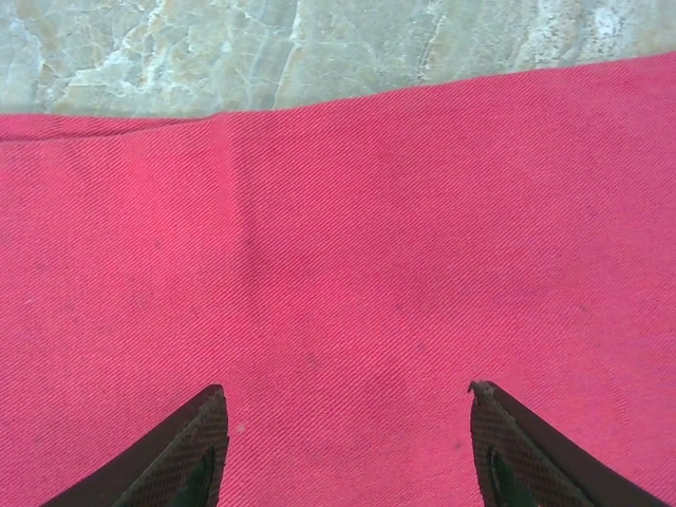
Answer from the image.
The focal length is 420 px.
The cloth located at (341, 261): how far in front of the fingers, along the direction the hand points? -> 0.088 meters
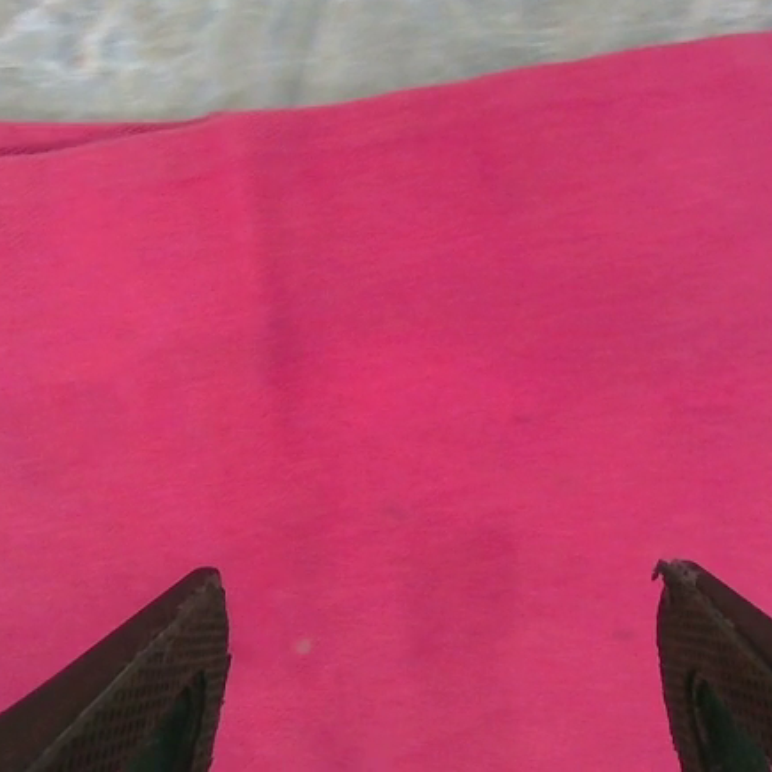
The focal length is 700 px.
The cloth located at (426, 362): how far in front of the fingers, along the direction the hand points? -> 0.093 meters
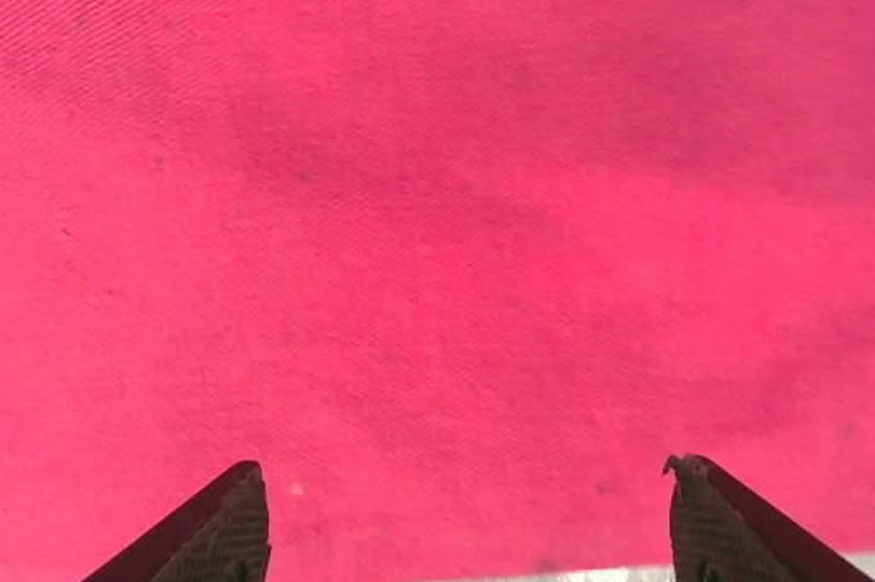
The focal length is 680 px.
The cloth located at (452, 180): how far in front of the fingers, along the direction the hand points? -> 0.083 meters
